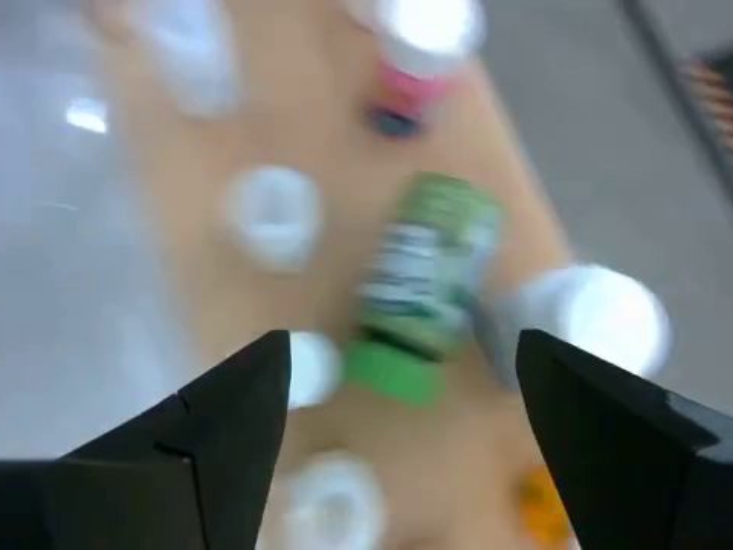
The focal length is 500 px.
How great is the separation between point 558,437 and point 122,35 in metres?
0.281

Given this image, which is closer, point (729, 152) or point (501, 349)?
point (501, 349)

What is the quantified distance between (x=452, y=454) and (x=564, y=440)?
0.520 feet

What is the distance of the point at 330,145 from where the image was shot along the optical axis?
10.28 inches

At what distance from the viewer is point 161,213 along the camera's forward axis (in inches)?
9.52

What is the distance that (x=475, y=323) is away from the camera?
236mm

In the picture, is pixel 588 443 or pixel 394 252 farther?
pixel 394 252

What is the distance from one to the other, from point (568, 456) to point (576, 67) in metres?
1.643

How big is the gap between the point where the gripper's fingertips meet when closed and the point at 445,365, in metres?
0.141

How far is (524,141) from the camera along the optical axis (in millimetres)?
1399

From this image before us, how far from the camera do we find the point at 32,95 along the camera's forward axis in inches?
9.76

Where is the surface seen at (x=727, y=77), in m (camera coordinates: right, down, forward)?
(1.132, -0.620, 1.536)

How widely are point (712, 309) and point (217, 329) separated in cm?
153.6

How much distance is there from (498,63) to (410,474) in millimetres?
1447

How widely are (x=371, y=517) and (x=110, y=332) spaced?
146 mm

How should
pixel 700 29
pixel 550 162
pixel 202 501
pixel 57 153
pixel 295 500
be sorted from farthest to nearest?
pixel 700 29, pixel 550 162, pixel 57 153, pixel 295 500, pixel 202 501

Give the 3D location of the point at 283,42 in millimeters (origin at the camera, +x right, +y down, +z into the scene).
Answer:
(-45, -127, 271)

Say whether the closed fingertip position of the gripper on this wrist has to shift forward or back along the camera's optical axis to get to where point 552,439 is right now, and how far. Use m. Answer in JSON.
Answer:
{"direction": "back", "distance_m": 0.018}

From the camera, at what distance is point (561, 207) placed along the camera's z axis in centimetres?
137.3

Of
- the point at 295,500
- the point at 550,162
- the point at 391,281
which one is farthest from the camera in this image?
the point at 550,162

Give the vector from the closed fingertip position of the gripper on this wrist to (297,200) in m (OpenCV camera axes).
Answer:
(-0.038, -0.047, 0.084)

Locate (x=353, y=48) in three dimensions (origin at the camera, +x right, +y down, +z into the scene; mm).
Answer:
(-7, -125, 275)

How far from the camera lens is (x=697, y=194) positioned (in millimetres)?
1436

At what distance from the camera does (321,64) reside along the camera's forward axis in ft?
0.887

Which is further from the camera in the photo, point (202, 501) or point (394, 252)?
point (394, 252)

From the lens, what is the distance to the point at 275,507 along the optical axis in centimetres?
22.0

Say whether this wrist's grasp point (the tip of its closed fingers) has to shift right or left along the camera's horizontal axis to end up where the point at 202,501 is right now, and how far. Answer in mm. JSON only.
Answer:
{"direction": "left", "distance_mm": 31}
